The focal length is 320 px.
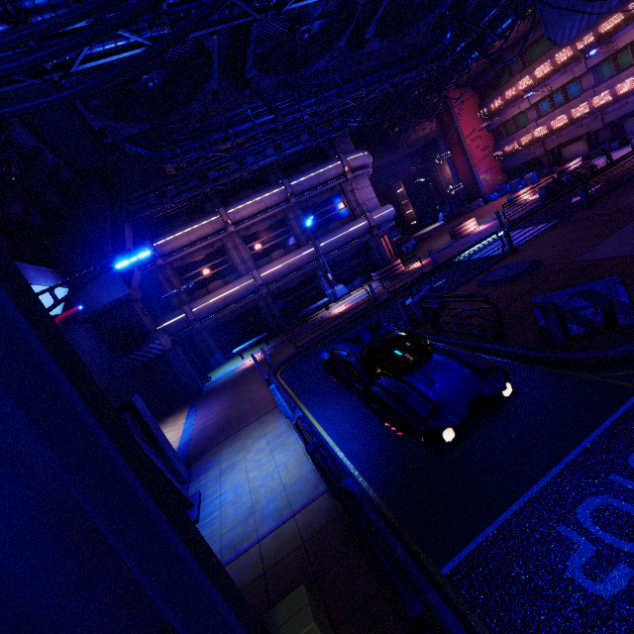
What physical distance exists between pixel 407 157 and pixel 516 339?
127ft

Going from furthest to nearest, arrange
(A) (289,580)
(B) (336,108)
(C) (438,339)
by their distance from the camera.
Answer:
(B) (336,108)
(C) (438,339)
(A) (289,580)

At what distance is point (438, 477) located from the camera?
204 inches

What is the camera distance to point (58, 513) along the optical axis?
404 cm

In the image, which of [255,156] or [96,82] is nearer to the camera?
[96,82]

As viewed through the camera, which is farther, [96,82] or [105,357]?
[105,357]

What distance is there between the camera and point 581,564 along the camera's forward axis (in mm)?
3328

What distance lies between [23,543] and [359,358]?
581cm

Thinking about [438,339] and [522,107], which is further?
[522,107]

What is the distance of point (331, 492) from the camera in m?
5.53

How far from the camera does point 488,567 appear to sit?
12.1 ft

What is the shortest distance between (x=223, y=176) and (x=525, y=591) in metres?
20.8

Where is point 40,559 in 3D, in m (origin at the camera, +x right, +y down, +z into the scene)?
(-3.21, 2.81, 3.67)

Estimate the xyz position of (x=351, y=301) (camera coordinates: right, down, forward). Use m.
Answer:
(2.26, -1.01, 20.92)

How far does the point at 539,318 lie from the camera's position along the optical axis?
6.79 metres

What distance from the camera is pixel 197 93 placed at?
12797mm

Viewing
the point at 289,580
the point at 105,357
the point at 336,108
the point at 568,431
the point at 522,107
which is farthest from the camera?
the point at 522,107

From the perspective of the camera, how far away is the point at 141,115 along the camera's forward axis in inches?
501

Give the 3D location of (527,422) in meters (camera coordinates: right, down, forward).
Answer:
(3.55, 1.78, 5.35)

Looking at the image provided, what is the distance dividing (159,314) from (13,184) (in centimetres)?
1057

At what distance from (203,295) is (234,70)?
13.1 m

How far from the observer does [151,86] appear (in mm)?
10812

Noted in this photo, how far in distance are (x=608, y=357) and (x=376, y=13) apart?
621 inches
